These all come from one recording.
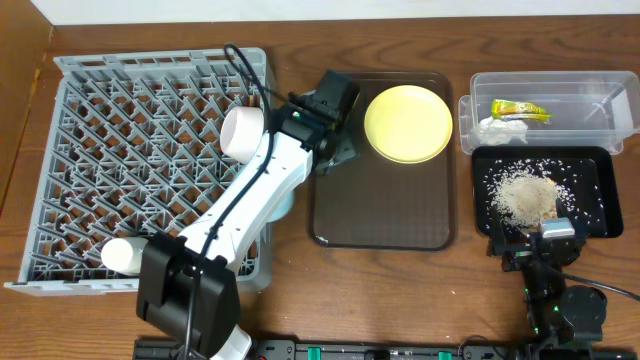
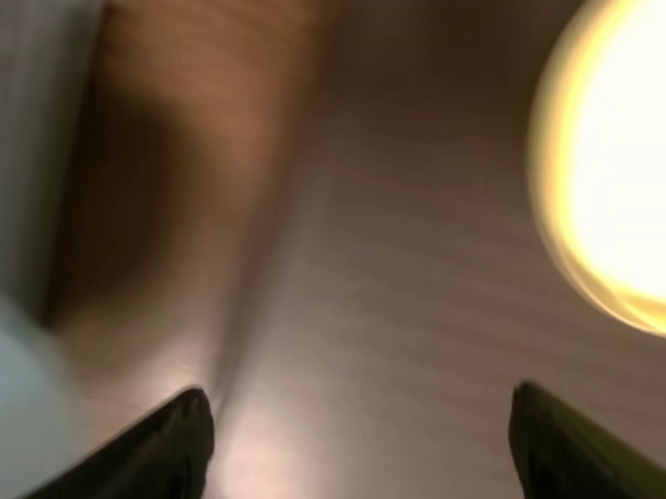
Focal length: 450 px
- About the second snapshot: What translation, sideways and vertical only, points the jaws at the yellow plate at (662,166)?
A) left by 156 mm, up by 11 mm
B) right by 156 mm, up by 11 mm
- B
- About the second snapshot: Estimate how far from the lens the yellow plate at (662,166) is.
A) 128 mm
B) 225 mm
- B
